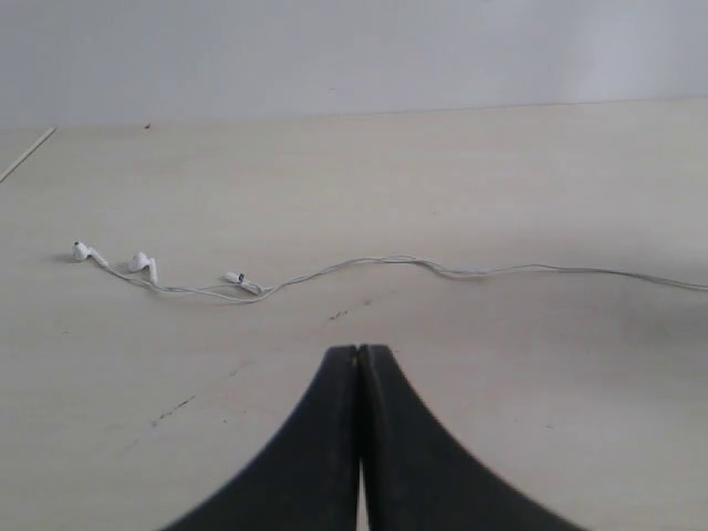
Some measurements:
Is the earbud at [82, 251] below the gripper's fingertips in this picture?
No
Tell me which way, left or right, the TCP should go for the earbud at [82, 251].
Left
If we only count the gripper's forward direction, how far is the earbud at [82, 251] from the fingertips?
Roughly 33.4 centimetres
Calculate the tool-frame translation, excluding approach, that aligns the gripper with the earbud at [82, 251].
Left 23.1 centimetres; down 10.0 centimetres
